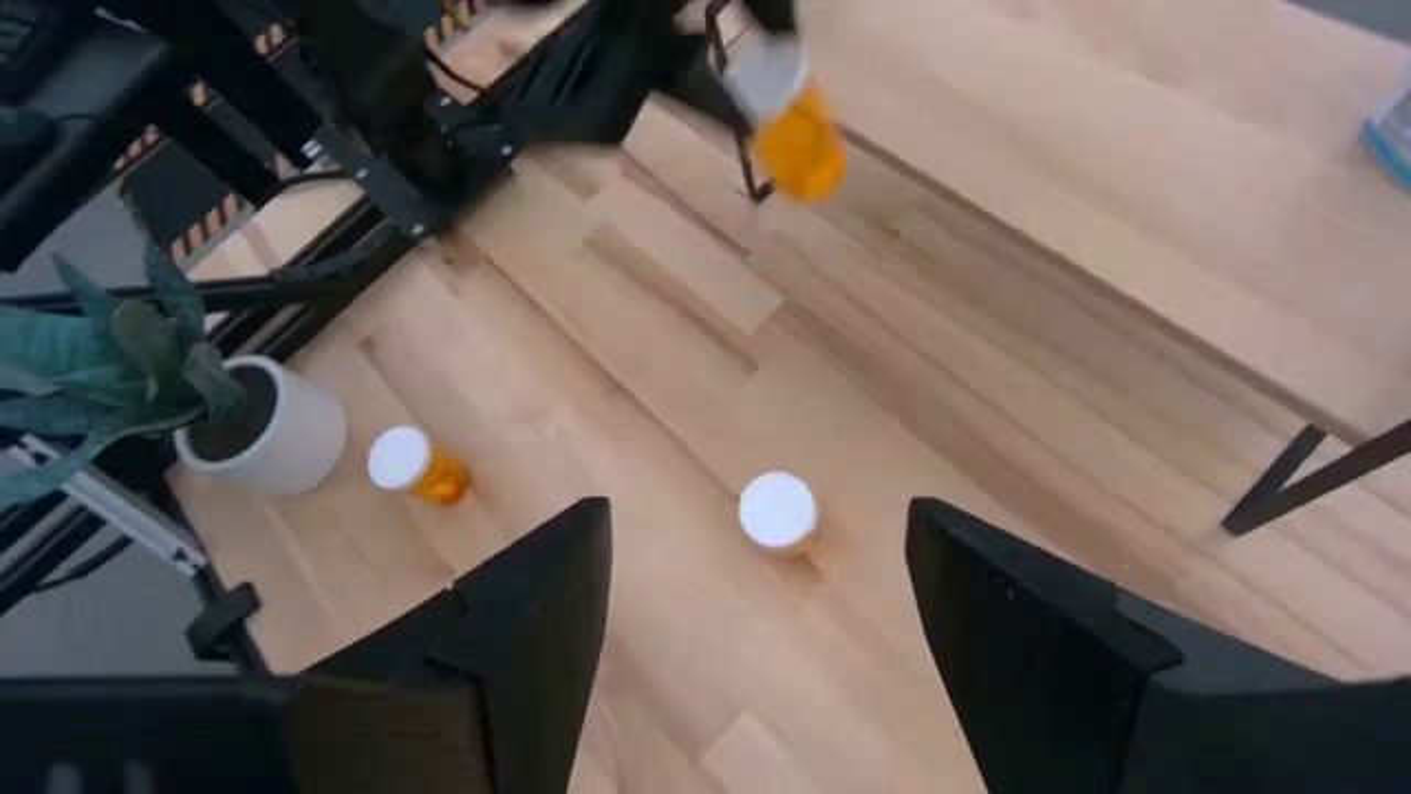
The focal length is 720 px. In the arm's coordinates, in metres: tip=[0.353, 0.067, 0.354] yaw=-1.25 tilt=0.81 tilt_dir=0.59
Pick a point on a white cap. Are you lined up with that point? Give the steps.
White cap: pixel (400, 455)
Spot straight below the gripper: (875, 667)
Offset right in the picture ~ -0.302 m
Offset up in the picture ~ 0.135 m
Picture right, in the arm's axes = (cos(yaw), sin(yaw)) = (cos(-1.25), sin(-1.25)) = (0.315, -0.949)
Picture up, in the arm's axes = (-sin(yaw), cos(yaw)) = (0.949, 0.315)
Move = offset right * picture right + offset up * picture up = -0.302 * (0.315, -0.949) + 0.135 * (0.949, 0.315) = (0.033, 0.329) m
Goal = tip + move = (0.353, 0.067) + (0.033, 0.329) = (0.386, 0.396) m
Length of the move = sqrt(0.033**2 + 0.329**2) = 0.331 m
Lined up (within 0.02 m)? 0.331 >= 0.02, so no
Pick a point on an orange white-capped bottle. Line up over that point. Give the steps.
Orange white-capped bottle: pixel (772, 84)
Spot straight below the gripper: (875, 667)
Offset right in the picture ~ -0.013 m
Offset up in the picture ~ 0.225 m
Picture right, in the arm's axes = (cos(yaw), sin(yaw)) = (cos(-1.25), sin(-1.25)) = (0.315, -0.949)
Picture up, in the arm's axes = (-sin(yaw), cos(yaw)) = (0.949, 0.315)
Move = offset right * picture right + offset up * picture up = -0.013 * (0.315, -0.949) + 0.225 * (0.949, 0.315) = (0.209, 0.083) m
Goal = tip + move = (0.353, 0.067) + (0.209, 0.083) = (0.562, 0.150) m
Length of the move = sqrt(0.209**2 + 0.083**2) = 0.225 m
Lined up before moving (within 0.02 m)? 0.225 >= 0.02, so no
